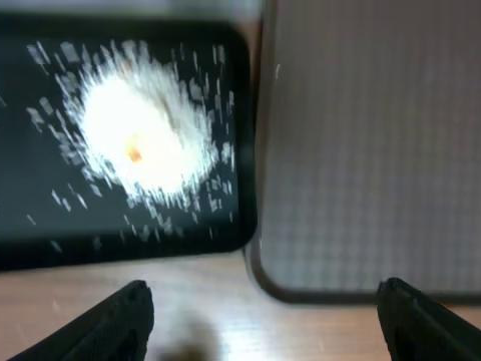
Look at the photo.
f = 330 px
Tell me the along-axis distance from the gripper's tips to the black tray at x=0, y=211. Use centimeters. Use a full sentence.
Ignoring sideways offset, the black tray at x=0, y=211 is ahead of the fingertips along the tool axis by 14.4 centimeters.

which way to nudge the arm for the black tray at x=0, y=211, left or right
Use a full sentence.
For alignment with the black tray at x=0, y=211, the direction of travel is left.

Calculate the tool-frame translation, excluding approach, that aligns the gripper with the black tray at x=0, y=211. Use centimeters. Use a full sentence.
To center the black tray at x=0, y=211 on the tool axis, the gripper moves 20.5 centimeters left and 5.9 centimeters down.

